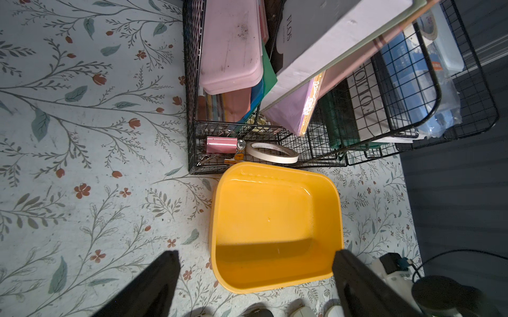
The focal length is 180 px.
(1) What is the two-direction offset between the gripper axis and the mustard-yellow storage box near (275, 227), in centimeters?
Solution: right 4.0 centimetres, down 17.2 centimetres
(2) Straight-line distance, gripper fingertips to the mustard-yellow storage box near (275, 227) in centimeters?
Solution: 25.2 centimetres
